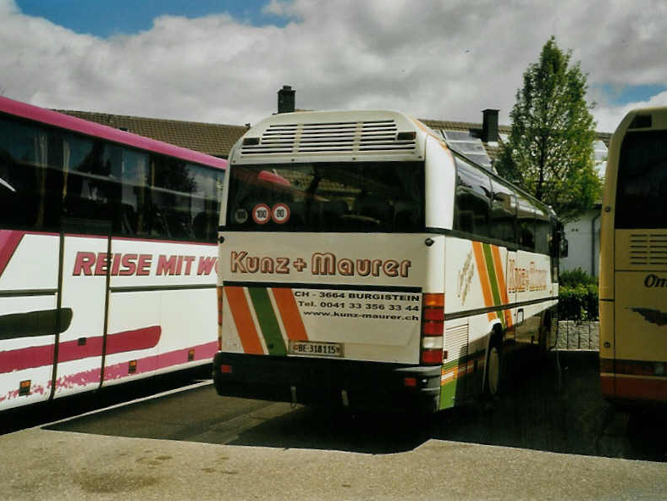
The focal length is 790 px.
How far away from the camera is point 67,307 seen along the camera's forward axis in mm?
7983

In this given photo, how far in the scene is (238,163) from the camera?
794cm

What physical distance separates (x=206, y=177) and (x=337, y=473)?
533 cm

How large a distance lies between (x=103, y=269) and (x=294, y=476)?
3.52 metres

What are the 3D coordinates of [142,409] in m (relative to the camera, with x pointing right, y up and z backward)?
(-2.20, -1.84, -9.11)

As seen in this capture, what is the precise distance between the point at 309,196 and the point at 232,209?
2.74ft

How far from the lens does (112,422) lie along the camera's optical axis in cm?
836

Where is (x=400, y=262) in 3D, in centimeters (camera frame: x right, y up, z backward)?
(62, -11, -722)

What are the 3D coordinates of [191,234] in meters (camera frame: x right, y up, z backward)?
(-1.83, 0.21, -10.16)

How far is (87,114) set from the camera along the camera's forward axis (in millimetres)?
39311

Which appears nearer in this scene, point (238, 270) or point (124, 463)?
point (124, 463)

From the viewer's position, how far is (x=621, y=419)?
8.83 m

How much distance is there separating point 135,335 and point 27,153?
261 centimetres

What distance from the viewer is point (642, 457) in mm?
7025

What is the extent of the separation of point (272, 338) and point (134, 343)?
2290 millimetres

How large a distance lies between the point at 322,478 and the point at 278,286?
6.83 ft

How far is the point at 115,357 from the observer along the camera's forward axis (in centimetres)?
882

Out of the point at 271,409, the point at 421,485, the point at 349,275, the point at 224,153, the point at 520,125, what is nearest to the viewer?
the point at 421,485

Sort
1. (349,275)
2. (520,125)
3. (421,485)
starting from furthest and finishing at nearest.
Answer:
(520,125) > (349,275) > (421,485)

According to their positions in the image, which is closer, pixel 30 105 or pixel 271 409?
pixel 30 105

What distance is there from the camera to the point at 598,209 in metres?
29.0

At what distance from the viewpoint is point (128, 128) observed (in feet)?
133

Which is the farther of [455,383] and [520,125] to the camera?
[520,125]
